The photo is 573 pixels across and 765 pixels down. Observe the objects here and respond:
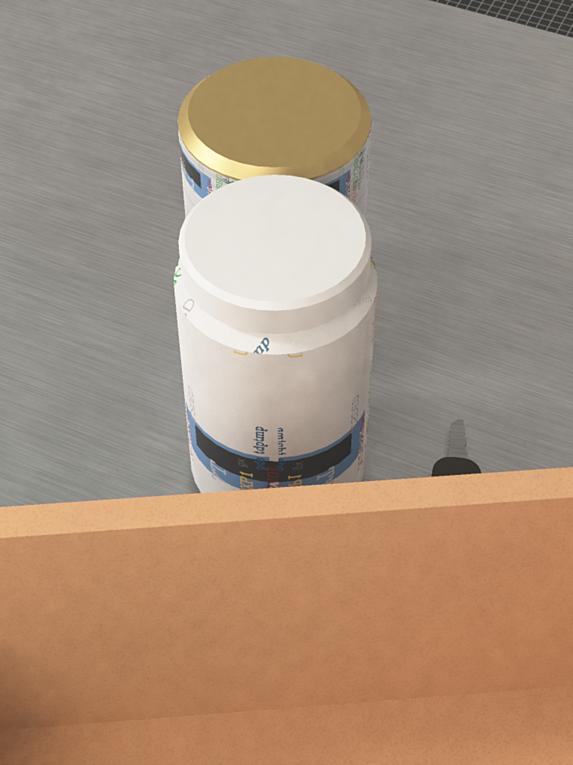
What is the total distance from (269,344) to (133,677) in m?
0.119

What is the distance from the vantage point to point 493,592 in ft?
1.425

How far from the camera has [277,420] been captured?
0.476 m

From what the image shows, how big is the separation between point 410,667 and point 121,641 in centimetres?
10.0

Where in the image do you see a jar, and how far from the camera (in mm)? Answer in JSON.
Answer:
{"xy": [276, 335], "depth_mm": 449}

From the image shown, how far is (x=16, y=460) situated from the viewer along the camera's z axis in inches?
21.90

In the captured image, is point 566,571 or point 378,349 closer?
point 566,571

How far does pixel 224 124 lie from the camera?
52.0cm

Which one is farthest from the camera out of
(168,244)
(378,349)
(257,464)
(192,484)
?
(168,244)

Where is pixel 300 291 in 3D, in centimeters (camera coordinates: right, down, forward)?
(0.4, -2.9, 44.0)

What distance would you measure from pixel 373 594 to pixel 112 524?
0.291 ft

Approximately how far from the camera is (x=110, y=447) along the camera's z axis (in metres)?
0.560

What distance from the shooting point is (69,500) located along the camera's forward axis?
0.544 meters

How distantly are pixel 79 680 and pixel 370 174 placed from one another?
0.310 m

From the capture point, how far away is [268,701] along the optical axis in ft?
1.566

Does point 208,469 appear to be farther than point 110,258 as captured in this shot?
No

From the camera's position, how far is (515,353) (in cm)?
59.2

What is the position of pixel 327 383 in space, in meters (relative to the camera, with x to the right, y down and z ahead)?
(0.014, 0.000, 0.468)
